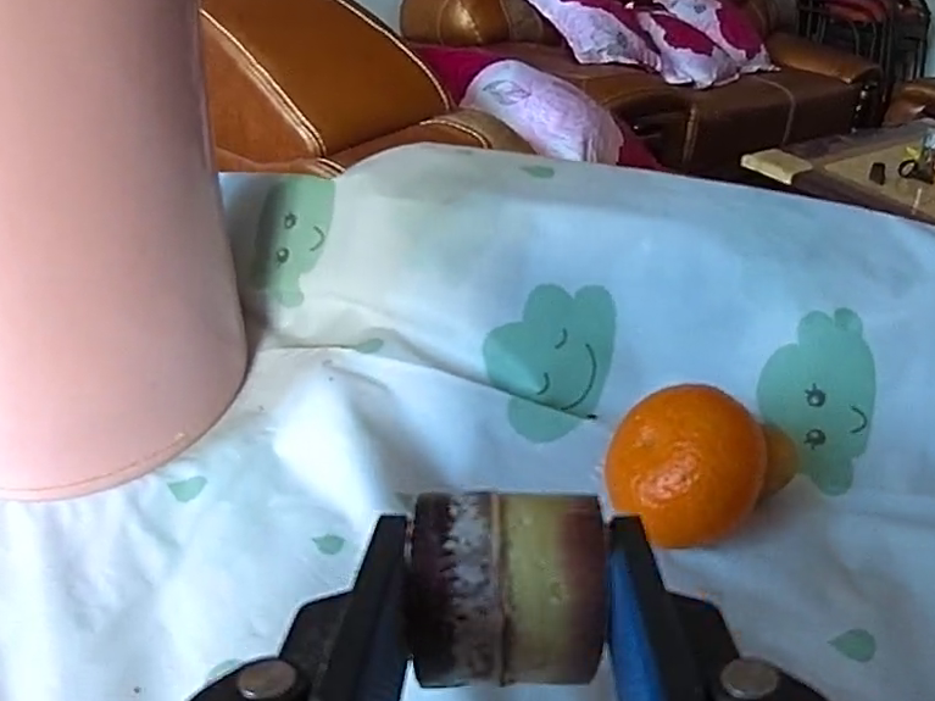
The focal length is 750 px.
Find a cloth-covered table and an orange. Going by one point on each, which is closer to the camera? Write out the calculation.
Cloth-covered table: at (43, 616), depth ≈ 16.4 cm
Orange: at (685, 463), depth ≈ 19.5 cm
Depths: 16.4 < 19.5
Answer: cloth-covered table
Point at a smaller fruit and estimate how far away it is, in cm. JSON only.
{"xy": [780, 460], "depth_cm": 22.5}
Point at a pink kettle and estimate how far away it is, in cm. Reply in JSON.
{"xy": [31, 128], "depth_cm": 15.9}
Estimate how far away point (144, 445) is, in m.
0.217
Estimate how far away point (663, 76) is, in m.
2.278
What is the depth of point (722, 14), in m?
2.772
